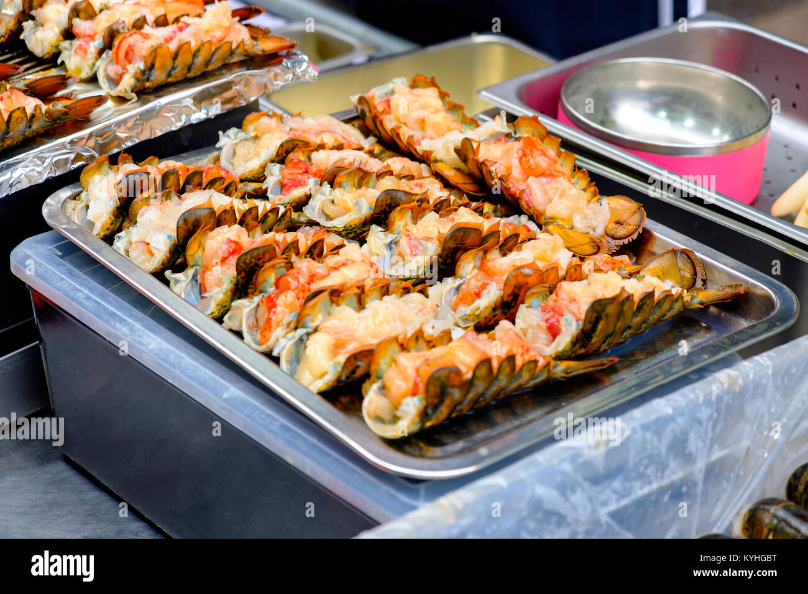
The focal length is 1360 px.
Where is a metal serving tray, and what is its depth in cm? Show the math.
Position in the image: (518, 410)
Edges: (48, 223), (778, 330)
Apparent span = √((778 - 48)² + (330 - 223)²) = 738 px
Physical span ≈ 42.4 cm
Distance from the camera = focal length × physical span / apparent span = 1360 × 42.4 / 738 = 78.1 cm
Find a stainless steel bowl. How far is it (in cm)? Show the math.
Position in the image: (665, 106)
Edges: (560, 94), (771, 117)
Apparent span = √((771 - 560)² + (117 - 94)²) = 212 px
Physical span ≈ 17.7 cm
Distance from the camera = focal length × physical span / apparent span = 1360 × 17.7 / 212 = 113.5 cm
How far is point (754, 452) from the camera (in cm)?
77.9
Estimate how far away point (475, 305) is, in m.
0.807
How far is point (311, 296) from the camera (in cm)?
79.4
